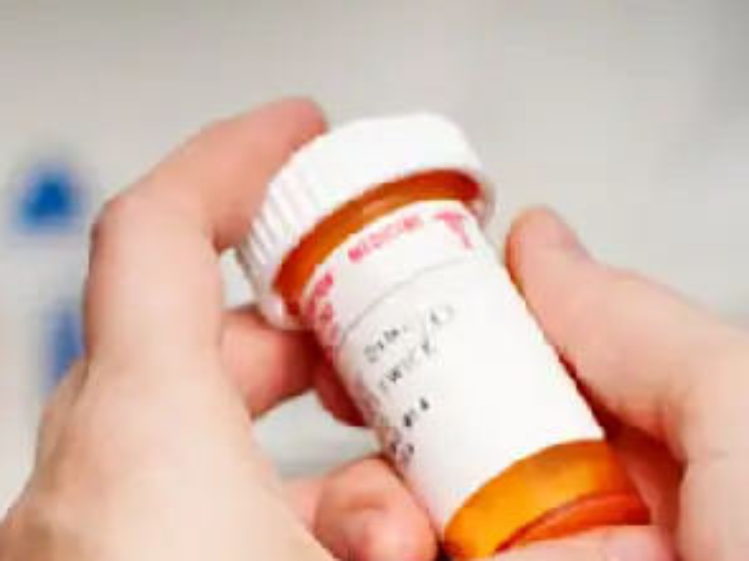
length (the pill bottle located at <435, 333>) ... 7.5 cm
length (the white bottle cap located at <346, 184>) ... 4.1 cm
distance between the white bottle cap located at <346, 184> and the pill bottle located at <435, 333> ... 2.9 cm
